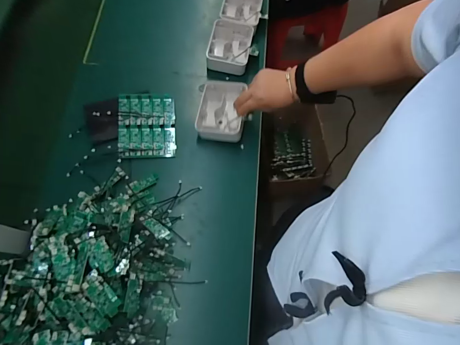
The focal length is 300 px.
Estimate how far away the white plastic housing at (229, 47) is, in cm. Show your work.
Edges: (234, 21), (223, 72)
Actual size: about 13.1 cm
Apparent size = sqrt((234 - 223)^2 + (72 - 21)^2) = 52 px
Distance = focal length * actual size / apparent size = 300 * 13.1 / 52 = 75.6 cm
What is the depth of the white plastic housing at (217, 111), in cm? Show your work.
Edges: (221, 81), (221, 141)
Actual size: about 13.4 cm
Apparent size = 141 - 81 = 60 px
Distance = focal length * actual size / apparent size = 300 * 13.4 / 60 = 67.0 cm
